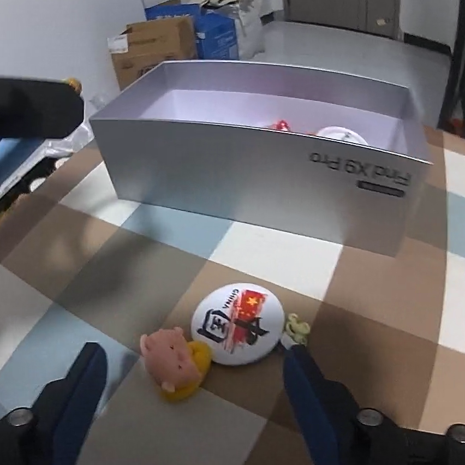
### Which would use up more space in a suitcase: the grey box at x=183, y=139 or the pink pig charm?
the grey box

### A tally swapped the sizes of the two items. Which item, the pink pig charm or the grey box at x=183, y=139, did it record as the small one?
the grey box

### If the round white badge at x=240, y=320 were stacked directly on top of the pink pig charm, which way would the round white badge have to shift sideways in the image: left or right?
left

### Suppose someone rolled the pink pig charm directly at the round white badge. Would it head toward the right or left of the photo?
right

